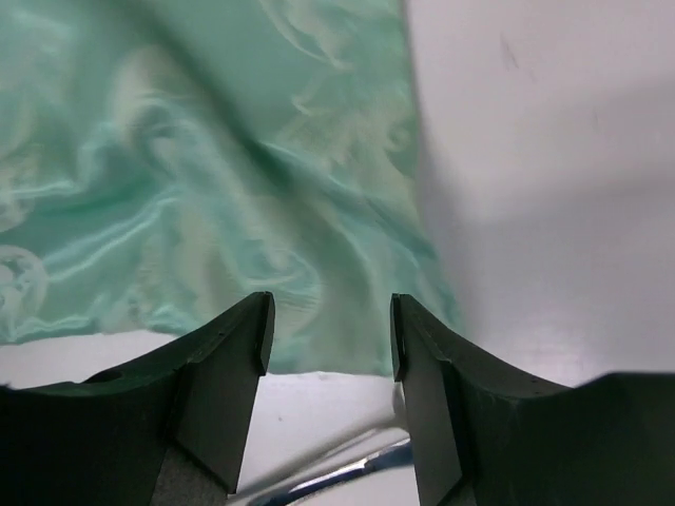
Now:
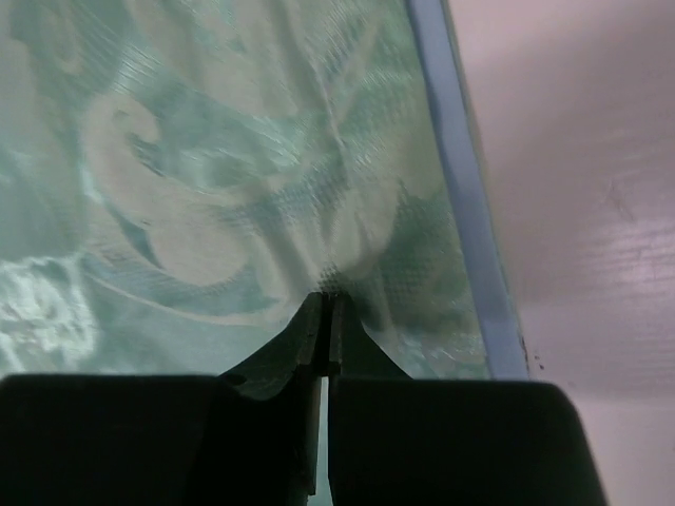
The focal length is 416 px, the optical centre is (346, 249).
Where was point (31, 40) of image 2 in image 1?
out of view
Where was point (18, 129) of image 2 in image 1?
out of view
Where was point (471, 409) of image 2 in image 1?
on the gripper
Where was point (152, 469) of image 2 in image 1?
on the gripper
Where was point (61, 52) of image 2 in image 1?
out of view
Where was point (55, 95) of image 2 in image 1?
out of view
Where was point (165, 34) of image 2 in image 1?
out of view
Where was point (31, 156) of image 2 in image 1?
out of view
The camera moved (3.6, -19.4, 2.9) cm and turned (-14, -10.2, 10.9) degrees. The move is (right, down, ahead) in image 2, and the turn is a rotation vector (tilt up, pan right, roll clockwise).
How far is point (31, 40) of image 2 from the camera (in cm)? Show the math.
In image 1: out of view, so can't triangulate
Depth: about 14.1 cm
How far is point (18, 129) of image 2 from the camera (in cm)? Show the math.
In image 1: out of view, so can't triangulate
Depth: about 15.4 cm
